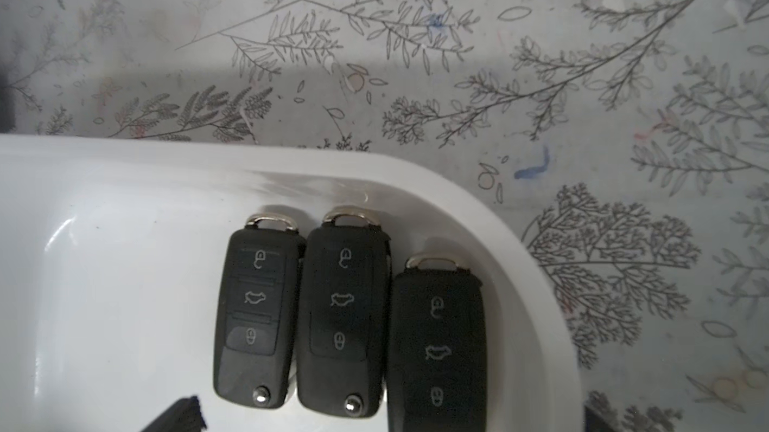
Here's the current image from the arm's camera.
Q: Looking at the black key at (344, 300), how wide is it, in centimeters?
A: 3.2 cm.
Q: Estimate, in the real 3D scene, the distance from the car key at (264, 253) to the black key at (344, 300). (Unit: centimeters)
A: 3.6 cm.
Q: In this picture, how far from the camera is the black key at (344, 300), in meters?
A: 0.126 m.
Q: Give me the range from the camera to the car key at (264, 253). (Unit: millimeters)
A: 138 mm.
